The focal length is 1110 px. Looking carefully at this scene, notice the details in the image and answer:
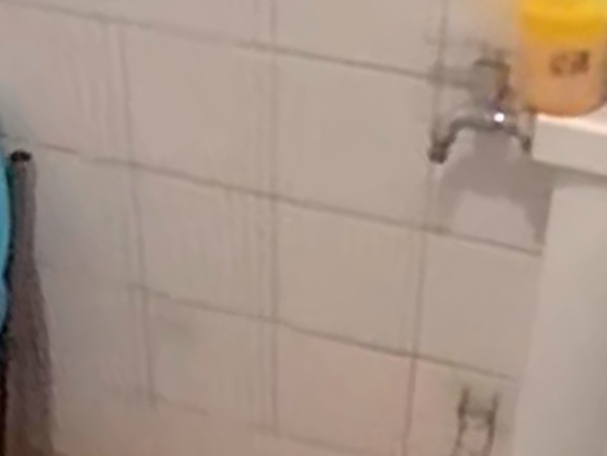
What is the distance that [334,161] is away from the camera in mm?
1056

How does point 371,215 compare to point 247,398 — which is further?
point 247,398

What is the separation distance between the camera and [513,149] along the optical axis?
94.3 centimetres

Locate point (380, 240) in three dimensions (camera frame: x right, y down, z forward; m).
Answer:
(0.076, 0.012, 1.089)

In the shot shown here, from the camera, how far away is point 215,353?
129.0 centimetres

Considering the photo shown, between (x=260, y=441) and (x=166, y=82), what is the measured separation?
0.468m

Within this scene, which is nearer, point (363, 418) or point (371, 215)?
point (371, 215)

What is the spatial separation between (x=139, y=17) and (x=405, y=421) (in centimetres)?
51.1

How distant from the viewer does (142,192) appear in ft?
3.888

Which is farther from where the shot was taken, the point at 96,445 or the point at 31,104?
the point at 96,445

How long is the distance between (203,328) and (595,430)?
45.2 cm

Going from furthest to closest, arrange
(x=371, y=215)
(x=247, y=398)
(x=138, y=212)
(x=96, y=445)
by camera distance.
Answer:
(x=96, y=445) → (x=247, y=398) → (x=138, y=212) → (x=371, y=215)

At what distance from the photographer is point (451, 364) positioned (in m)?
1.155

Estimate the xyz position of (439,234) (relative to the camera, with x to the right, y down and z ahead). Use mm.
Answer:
(131, 6, 1062)

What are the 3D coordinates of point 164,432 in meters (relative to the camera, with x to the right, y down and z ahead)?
(-0.173, 0.256, 1.406)

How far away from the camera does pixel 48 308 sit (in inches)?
51.82

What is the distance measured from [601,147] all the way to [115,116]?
0.542 metres

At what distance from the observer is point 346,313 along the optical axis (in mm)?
1174

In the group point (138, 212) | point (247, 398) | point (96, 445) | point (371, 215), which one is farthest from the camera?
point (96, 445)

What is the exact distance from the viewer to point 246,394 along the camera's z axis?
4.333ft

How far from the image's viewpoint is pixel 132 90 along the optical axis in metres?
1.159

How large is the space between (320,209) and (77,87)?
0.286 meters

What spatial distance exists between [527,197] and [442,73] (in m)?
0.131
